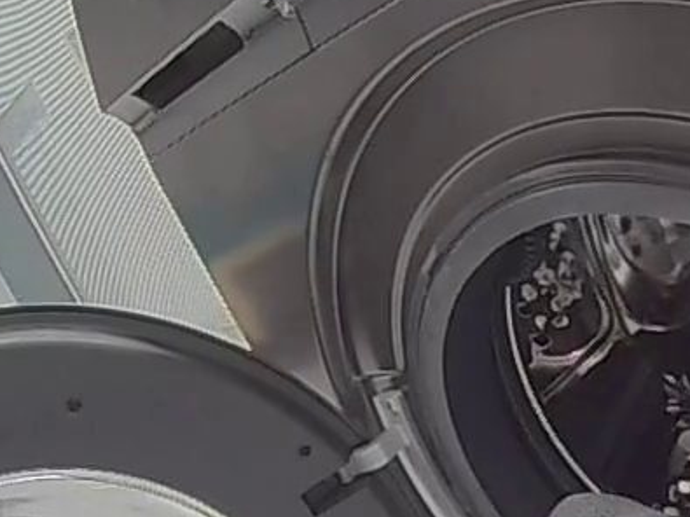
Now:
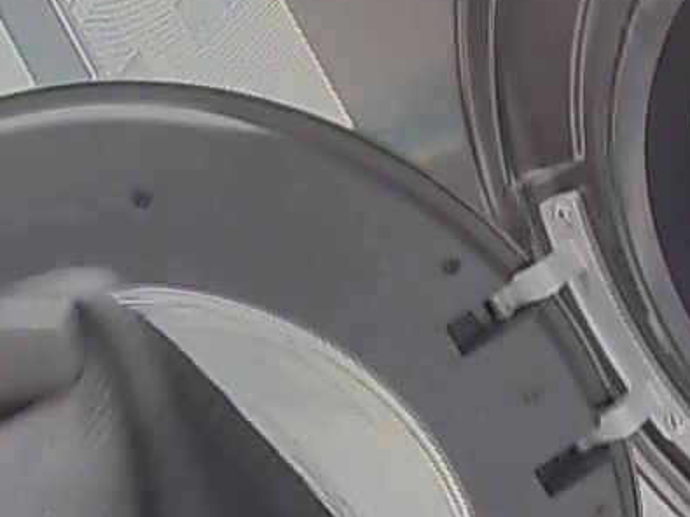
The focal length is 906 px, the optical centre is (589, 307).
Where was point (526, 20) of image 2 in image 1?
[359, 273]
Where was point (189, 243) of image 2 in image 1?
[110, 436]
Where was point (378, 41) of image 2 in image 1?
[251, 263]
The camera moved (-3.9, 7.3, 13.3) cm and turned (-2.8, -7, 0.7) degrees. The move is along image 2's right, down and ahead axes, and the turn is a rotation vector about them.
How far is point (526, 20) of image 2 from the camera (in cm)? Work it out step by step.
In image 1: (359, 273)
Lens distortion: too large to triangulate
Estimated depth ≈ 34.7 cm
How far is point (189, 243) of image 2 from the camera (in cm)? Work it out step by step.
In image 1: (110, 436)
Lens distortion: too large to triangulate
Estimated depth ≈ 33.9 cm
